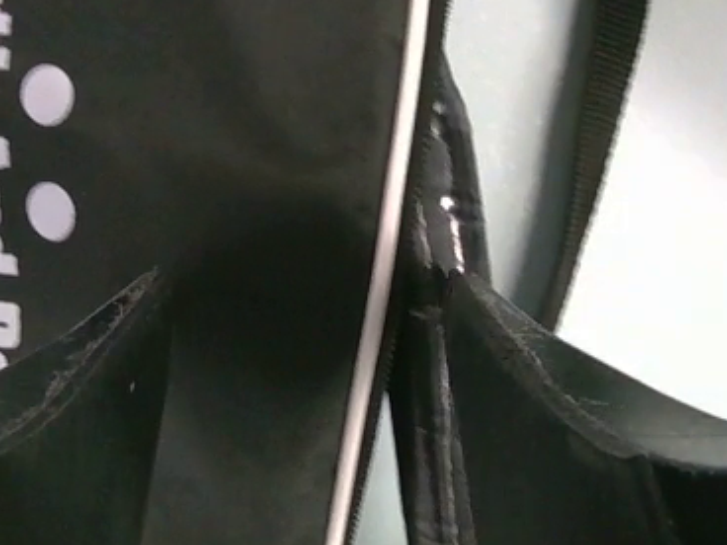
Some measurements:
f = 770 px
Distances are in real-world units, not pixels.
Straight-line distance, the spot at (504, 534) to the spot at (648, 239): 14.7cm.
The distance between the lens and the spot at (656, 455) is 6.9cm.
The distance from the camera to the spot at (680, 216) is 23.2cm.
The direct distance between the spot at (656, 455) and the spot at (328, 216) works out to 9.7cm.
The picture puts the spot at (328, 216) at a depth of 15.6cm.
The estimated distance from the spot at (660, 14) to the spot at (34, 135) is 17.7cm.
